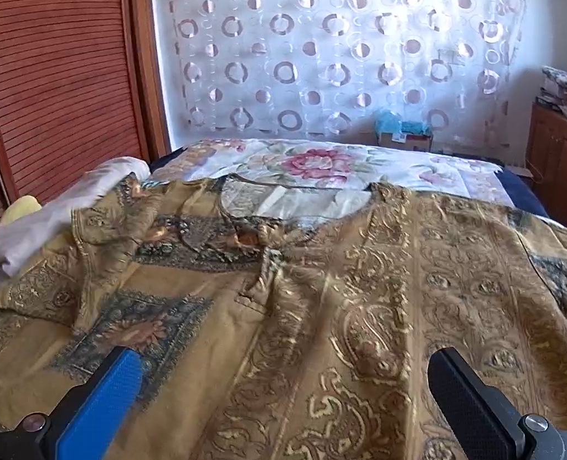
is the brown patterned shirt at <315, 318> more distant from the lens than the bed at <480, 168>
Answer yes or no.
no
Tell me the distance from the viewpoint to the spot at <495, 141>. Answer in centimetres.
approximately 173.5 centimetres
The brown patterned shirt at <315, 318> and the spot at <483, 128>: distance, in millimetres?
approximately 2025 millimetres
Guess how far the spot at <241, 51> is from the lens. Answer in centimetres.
approximately 190.3 centimetres
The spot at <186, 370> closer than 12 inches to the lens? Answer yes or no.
yes
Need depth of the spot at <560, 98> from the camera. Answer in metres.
approximately 1.266 metres
